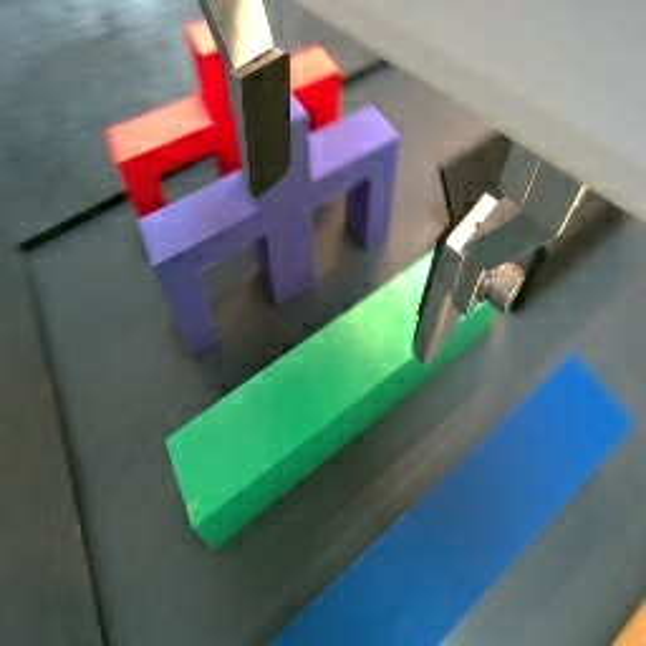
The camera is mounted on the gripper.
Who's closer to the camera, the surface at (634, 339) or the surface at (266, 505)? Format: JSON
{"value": "surface at (266, 505)"}
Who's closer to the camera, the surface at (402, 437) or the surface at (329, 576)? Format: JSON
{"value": "surface at (329, 576)"}
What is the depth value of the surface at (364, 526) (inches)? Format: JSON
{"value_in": 8.2}
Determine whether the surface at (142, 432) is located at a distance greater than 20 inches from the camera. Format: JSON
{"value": false}
